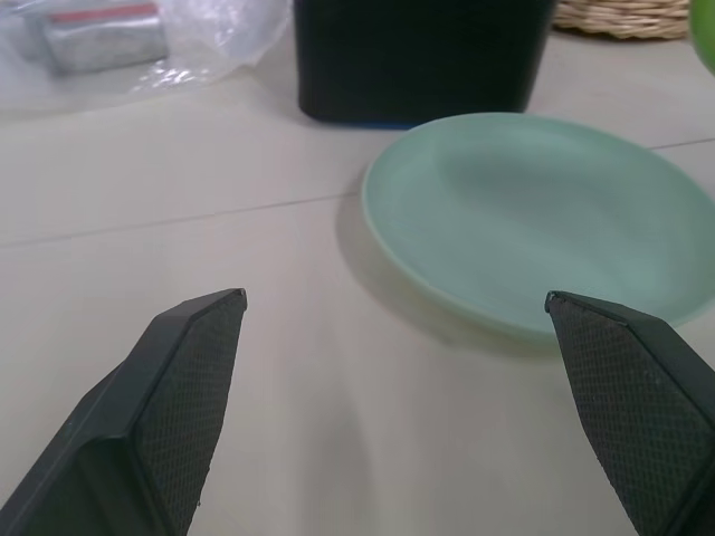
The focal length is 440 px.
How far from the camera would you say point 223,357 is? ~3.4 inches
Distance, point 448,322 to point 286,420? ~3.4 inches
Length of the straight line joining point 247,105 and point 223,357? ~12.9 inches
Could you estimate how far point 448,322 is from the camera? ~8.3 inches
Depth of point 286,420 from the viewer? ~6.9 inches
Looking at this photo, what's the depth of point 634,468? ~2.8 inches
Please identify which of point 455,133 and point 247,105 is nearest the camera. point 455,133
